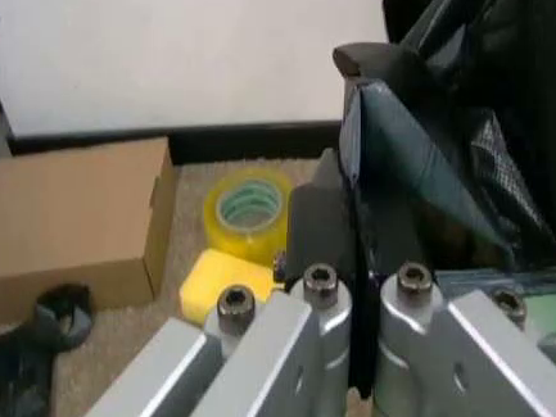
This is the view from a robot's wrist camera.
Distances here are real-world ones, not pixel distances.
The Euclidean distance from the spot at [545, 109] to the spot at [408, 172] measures 4.5 cm.
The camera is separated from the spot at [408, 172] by 12.9 cm.
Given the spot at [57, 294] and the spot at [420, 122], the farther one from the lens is the spot at [57, 294].
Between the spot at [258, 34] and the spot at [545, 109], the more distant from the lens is the spot at [258, 34].
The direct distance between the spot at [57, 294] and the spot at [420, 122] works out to 43.7 cm.
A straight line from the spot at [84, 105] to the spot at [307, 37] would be 30.6 cm long.
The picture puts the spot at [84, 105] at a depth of 56.7 cm.
